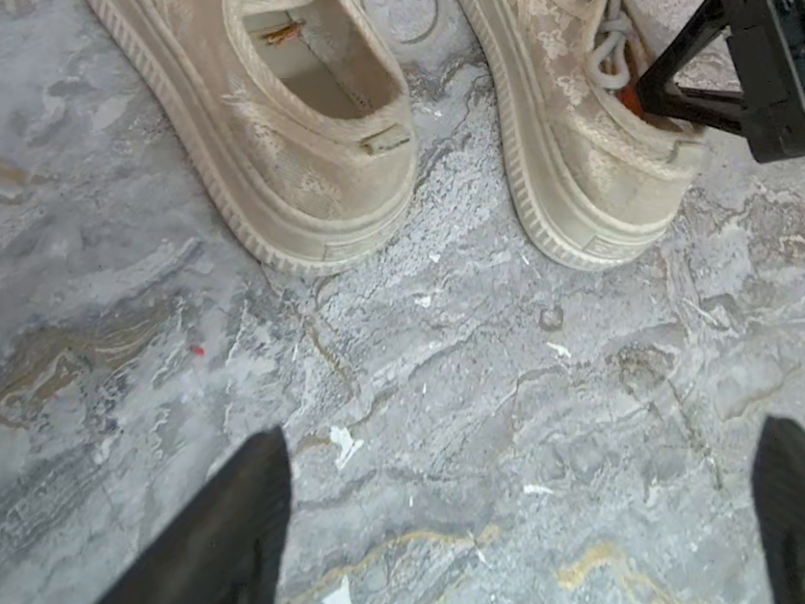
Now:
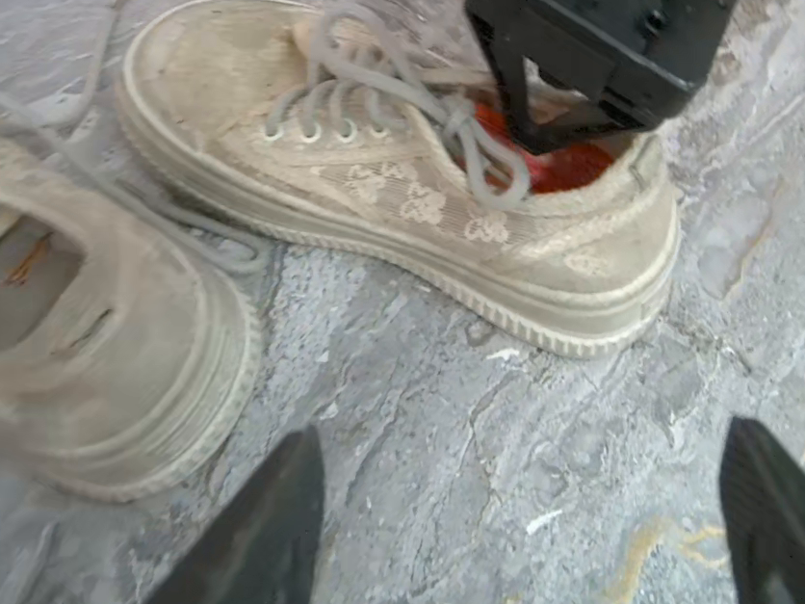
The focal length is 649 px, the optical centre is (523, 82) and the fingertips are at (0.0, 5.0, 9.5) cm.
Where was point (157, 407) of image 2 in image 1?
[357, 219]
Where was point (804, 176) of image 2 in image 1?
out of view
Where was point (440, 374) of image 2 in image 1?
[511, 331]
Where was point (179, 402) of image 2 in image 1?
[368, 226]
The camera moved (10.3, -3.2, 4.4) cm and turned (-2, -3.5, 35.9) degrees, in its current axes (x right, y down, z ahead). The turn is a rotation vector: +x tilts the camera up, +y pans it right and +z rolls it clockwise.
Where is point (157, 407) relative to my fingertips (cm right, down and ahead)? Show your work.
Match in image 1: (357, 219)
Lens distortion: small
With the camera's turn undone = (357, 219) rotated by (2, 3.5, -35.9) degrees = (500, 254)
Disparity in x = 500 − 157 = 343 px
Pixels from centre = 500 − 523 = -23 px
Depth = (focal length × move right − pixels from centre × move ahead) / disparity = (649 × 10.3 − (-23) × 4.4) / 343 = (6684.7 − (-101.2)) / 343 = 6785.9 / 343 = 19.8 cm
Right of the camera ≈ -11.2 cm
Down from the camera ≈ 9.3 cm
From the fingertips = (right, down, depth) − fingertips = (-11.2, 9.3, 19.8) − (0.0, 5.0, 9.5) = (-11.2, 4.3, 10.3) cm
Between the fingers? no
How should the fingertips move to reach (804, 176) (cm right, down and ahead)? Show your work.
Match in image 1: out of view, so can't triangulate
Depth ≈ 30.1 cm
Right of the camera ≈ 13.1 cm
Down from the camera ≈ 4.1 cm
From the fingertips = (right, down, depth) − fingertips = (13.1, 4.1, 30.1) − (0.0, 5.0, 9.5) = (13.1, -0.9, 20.6) cm
Between the fingers? no
